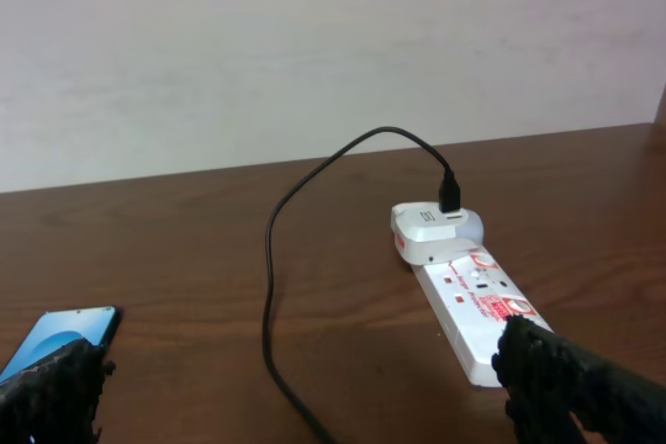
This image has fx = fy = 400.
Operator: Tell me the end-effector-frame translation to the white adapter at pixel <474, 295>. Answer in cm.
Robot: 14.1 right; 10.5 down; 17.9 forward
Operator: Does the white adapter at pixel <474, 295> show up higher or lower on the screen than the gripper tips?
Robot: higher
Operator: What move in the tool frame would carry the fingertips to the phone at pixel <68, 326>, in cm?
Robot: 18.9 left; 15.6 down; 20.3 forward
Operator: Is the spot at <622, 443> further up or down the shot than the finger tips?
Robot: down
